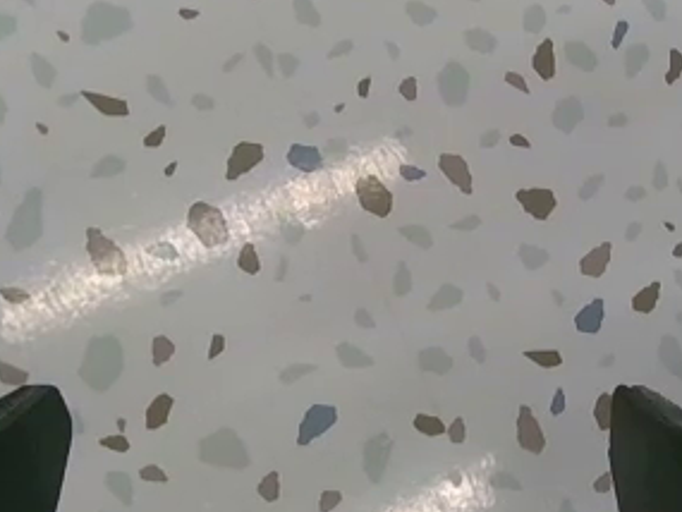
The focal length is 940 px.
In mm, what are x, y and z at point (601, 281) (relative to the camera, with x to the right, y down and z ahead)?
(118, 11, 418)

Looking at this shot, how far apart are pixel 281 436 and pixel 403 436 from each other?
0.166ft

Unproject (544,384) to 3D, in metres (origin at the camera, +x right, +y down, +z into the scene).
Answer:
(0.088, 0.055, 0.401)

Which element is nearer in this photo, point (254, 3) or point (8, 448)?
point (8, 448)

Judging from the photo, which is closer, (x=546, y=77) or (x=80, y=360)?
(x=80, y=360)

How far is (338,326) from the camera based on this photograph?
0.378 meters

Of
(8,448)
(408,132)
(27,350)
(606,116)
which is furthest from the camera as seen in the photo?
(606,116)

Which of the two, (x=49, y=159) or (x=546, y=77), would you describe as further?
(x=546, y=77)

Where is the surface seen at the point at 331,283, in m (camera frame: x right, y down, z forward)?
(-0.004, 0.011, 0.380)

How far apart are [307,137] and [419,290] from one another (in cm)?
7.9

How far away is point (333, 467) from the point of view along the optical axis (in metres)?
0.367

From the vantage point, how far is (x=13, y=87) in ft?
1.167

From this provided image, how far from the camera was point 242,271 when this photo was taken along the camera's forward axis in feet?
1.214

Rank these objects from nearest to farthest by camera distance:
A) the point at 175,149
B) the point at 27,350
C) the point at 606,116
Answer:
the point at 27,350, the point at 175,149, the point at 606,116

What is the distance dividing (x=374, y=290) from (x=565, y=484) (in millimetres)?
118

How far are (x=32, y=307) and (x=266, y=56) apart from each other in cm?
13.7

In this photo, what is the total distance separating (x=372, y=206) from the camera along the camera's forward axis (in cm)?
39.1

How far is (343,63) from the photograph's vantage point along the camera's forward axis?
15.68 inches

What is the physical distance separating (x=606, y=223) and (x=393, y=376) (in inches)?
5.01

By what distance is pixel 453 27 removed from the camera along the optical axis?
41.8cm

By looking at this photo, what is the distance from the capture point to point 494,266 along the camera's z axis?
0.403 meters

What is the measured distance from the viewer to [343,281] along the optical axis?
38.1 cm

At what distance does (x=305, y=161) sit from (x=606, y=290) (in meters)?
0.149
